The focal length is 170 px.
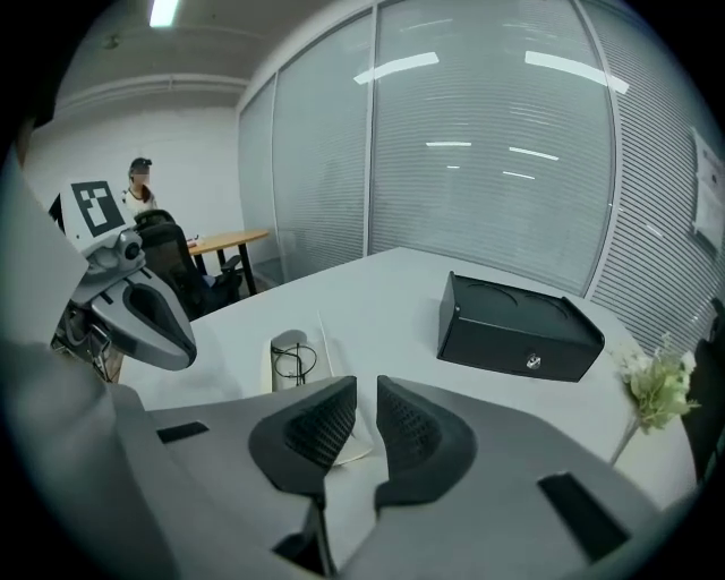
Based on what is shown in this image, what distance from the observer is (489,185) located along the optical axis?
0.55 meters

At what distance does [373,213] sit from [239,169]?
7.941ft

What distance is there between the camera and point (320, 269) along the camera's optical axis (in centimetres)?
138.1

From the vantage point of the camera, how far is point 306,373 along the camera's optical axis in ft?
0.65

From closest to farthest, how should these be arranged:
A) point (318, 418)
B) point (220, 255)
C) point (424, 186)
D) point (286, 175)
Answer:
point (318, 418) → point (424, 186) → point (286, 175) → point (220, 255)

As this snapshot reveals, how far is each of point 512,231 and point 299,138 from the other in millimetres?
1540

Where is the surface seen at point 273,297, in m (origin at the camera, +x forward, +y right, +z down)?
(0.362, -0.210, 0.009)

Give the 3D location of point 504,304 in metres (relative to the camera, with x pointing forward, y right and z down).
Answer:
(0.224, 0.214, 0.017)

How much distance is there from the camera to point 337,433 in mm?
84

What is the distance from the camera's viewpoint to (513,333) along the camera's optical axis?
0.550ft

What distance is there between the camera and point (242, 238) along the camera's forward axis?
3.888 ft

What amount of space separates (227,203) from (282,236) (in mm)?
1409

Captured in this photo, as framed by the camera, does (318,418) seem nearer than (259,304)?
Yes

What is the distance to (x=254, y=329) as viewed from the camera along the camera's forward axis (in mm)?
265

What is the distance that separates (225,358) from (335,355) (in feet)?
0.54

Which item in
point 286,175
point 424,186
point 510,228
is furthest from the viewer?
point 286,175

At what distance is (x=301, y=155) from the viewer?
3.512ft

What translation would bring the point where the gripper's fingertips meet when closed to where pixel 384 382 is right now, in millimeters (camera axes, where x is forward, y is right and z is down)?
(-8, 18, 2)

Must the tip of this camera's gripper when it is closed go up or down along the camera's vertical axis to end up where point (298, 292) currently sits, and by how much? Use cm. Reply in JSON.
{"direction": "up", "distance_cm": 5.4}

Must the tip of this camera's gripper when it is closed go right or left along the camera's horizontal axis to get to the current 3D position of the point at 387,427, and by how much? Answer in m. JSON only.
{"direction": "right", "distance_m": 0.020}

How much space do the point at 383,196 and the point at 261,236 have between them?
3.538 feet

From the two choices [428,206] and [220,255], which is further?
[220,255]

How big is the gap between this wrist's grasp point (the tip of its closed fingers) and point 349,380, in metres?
0.006

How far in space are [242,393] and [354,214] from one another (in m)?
1.03

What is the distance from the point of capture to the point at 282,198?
139.0cm

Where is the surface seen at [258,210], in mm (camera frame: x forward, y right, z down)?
(1740, -1279, -993)

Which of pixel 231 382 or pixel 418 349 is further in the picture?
pixel 418 349
